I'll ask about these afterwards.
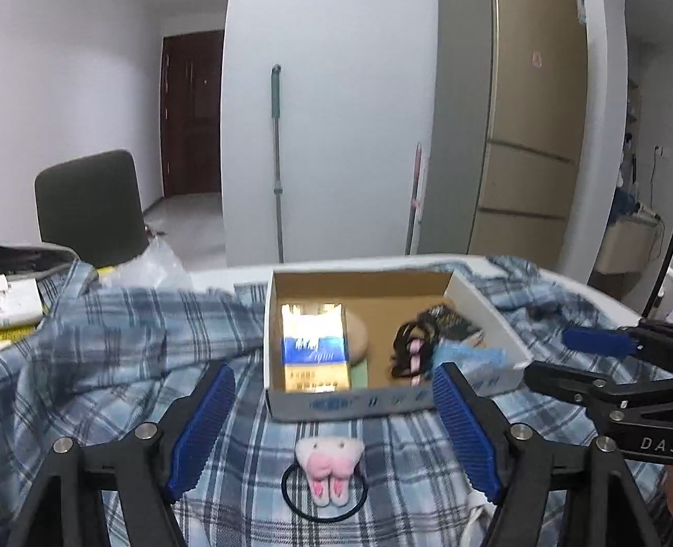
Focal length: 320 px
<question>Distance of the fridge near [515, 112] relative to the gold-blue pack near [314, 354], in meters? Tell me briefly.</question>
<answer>Around 1.104 m, point to point.</answer>
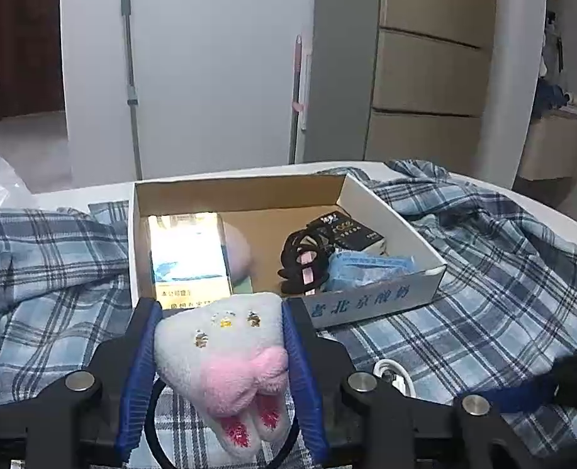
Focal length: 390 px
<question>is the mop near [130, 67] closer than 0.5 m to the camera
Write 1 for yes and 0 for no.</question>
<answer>0</answer>
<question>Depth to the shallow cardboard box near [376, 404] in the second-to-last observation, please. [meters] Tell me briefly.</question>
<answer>Looks like 0.236 m.</answer>
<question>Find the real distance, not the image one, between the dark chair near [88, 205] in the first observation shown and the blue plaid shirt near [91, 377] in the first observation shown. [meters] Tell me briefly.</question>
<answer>Around 0.794 m, point to point.</answer>
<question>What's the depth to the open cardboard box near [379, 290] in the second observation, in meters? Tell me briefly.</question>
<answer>0.280 m, roughly.</answer>
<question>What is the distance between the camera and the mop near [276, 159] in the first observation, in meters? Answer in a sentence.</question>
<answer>The depth is 1.292 m.</answer>
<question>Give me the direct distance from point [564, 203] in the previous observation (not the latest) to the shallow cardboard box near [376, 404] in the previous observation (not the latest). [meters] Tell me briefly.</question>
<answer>Just about 1.343 m.</answer>
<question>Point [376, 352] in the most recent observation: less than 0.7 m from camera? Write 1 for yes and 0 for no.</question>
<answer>1</answer>
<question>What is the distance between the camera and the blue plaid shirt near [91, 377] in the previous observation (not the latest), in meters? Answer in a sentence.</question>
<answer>It's about 0.211 m away.</answer>
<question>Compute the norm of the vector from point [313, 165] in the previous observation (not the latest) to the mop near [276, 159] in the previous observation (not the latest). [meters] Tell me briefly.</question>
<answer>About 0.167 m, straight-line.</answer>
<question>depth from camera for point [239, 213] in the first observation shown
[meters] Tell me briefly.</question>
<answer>Estimated at 1.387 m.</answer>
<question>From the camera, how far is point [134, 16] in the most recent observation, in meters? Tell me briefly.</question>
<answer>About 1.113 m.</answer>
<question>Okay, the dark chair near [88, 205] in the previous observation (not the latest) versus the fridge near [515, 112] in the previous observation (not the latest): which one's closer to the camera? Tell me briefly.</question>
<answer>Closer: the dark chair</answer>
